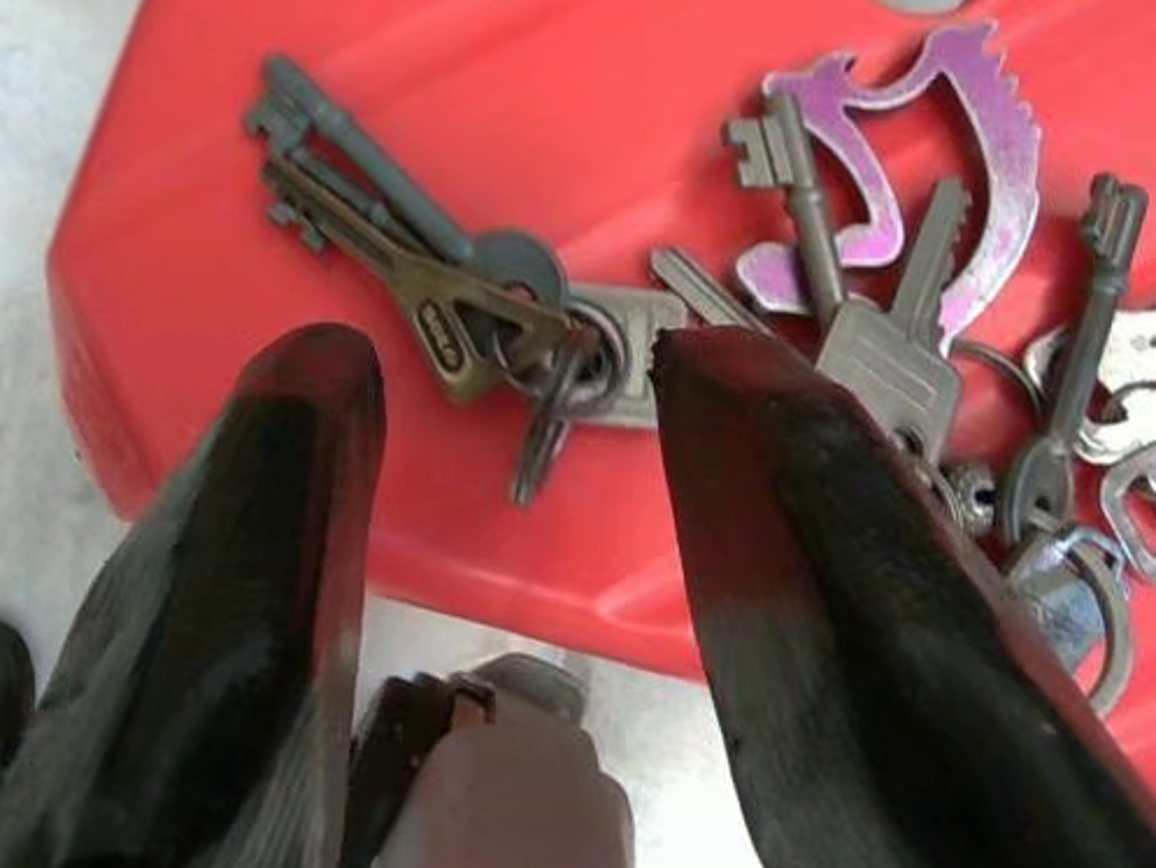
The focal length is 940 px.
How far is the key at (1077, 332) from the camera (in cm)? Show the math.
Real size ~ 5.4 cm
Opposite edges: (1032, 518), (1116, 179)
Size in pixels = sqrt((1116 - 1032)**2 + (518 - 179)**2) = 349 px
Depth = focal length * real size / size in pixels = 940 * 5.4 / 349 = 14.5 cm
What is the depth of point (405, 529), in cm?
14.4
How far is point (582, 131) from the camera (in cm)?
15.2
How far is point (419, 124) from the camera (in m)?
0.154
